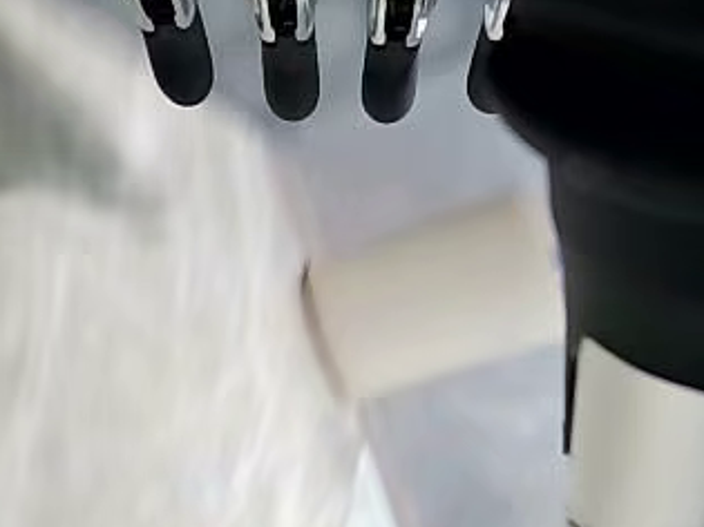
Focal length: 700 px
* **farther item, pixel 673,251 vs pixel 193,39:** Pixel 193,39.
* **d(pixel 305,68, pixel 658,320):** 13.9 cm.
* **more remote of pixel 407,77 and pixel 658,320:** Pixel 407,77.
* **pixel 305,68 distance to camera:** 18.4 cm.
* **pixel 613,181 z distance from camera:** 5.9 cm.
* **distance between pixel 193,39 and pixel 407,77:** 5.2 cm.
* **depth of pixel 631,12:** 5.2 cm.
